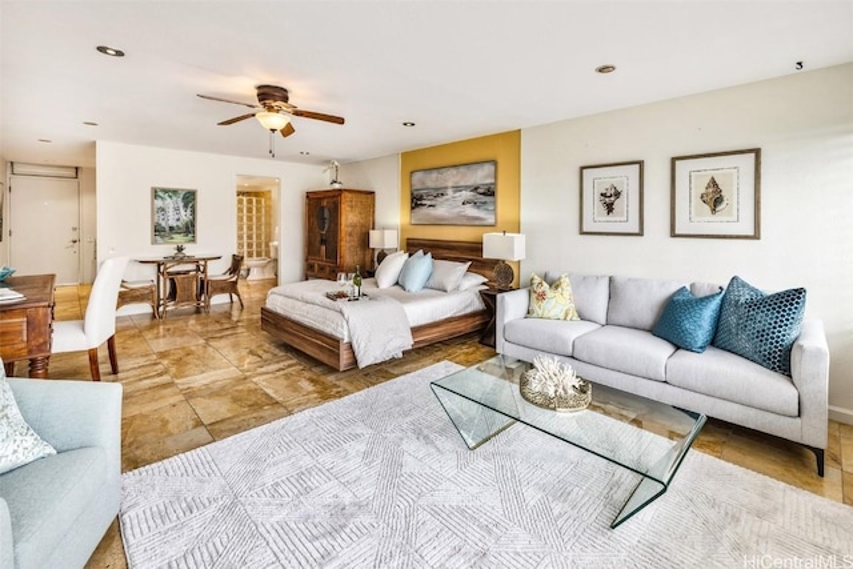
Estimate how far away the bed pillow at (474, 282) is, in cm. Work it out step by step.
Edge pixels: (456, 289), (487, 279)
Real span ≈ 39.6 cm
Apparent span = √((487 - 456)² + (289 - 279)²) = 33 px
Focal length ≈ 420 px
Distance from the camera = focal length × real span / apparent span = 420 × 39.6 / 33 = 504.0 cm
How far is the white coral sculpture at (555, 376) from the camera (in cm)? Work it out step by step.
Edge pixels: (528, 383), (583, 383)
Real span ≈ 31.1 cm
Apparent span = 583 - 528 = 55 px
Distance from the camera = focal length × real span / apparent span = 420 × 31.1 / 55 = 237.5 cm
